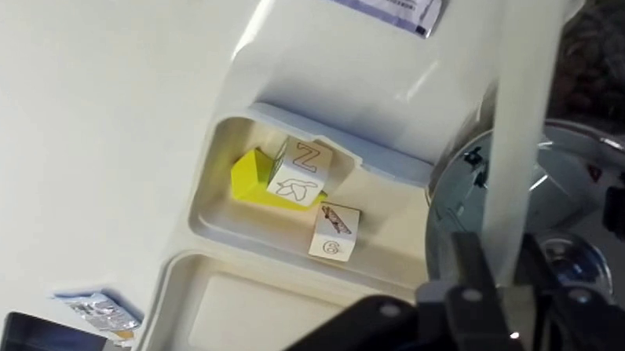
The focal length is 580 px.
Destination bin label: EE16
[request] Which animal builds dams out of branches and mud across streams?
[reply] Beavers build dams out of branches and mud.
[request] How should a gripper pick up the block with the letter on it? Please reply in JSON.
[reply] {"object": "white block with a letter Z or N on it", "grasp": "close the fingers on two opposite flat sides", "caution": "lift straight up so the yellow object touching it isn't disturbed"}
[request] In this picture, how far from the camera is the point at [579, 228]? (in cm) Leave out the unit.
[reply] 19.6
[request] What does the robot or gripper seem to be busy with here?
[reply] It seems to be moving or sorting small items around a compartmented tray, though the exact goal isn't clear.
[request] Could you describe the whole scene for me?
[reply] A cream-coloured tray with compartments sits on a white surface, holding two white blocks with printed pictures and a bright yellow object. Small packets lie nearby, and a shiny metal container is on the right. Dark gripper parts and a long, blurry white object fill the foreground at the lower right.
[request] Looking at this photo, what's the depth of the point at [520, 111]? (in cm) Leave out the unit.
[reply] 13.0
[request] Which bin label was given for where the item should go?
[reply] The item should go to the bin labelled EE16.
